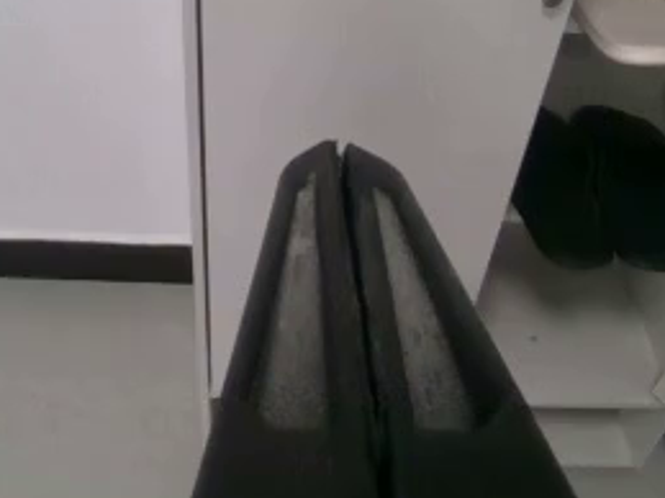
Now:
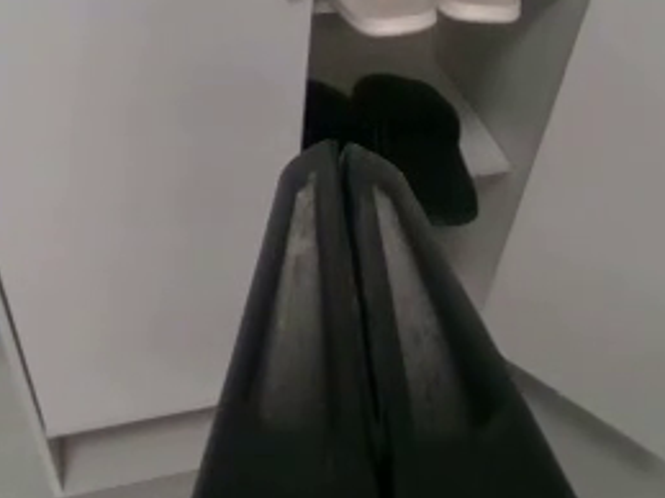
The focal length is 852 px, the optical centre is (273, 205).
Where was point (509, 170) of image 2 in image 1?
out of view
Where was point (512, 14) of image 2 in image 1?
out of view
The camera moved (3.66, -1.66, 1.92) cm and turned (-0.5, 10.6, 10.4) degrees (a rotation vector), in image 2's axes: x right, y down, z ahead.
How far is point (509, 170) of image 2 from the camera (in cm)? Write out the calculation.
In image 1: out of view, so can't triangulate
Depth ≈ 82.9 cm
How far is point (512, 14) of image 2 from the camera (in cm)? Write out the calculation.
In image 1: out of view, so can't triangulate
Depth ≈ 61.9 cm
